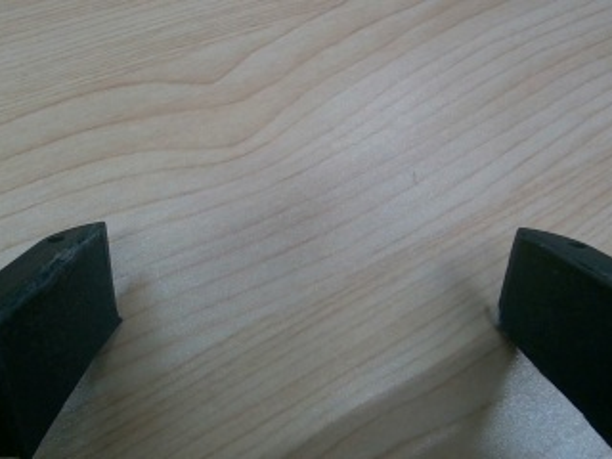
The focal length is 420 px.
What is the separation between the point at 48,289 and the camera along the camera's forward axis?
0.063 metres

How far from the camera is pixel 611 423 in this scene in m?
0.069

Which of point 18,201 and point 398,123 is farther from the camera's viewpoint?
point 398,123

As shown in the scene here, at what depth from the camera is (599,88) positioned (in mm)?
138

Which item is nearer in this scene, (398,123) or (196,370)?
(196,370)

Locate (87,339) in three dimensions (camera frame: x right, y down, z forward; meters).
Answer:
(-0.041, 0.021, 0.074)

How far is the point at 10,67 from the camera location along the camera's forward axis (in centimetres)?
12.3

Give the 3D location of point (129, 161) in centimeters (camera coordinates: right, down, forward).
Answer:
(-5.0, -1.9, 11.2)

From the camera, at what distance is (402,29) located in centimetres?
14.3

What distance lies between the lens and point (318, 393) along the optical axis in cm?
9.1

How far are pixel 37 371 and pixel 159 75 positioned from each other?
97mm

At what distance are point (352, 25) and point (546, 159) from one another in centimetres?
7.4

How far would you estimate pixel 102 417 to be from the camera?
0.085 meters

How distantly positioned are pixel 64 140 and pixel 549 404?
5.48 inches

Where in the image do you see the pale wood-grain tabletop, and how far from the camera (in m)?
[293, 142], 0.120 m

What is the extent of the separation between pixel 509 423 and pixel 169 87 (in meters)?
0.125

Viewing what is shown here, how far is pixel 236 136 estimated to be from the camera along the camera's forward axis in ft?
0.390

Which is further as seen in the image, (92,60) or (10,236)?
(92,60)
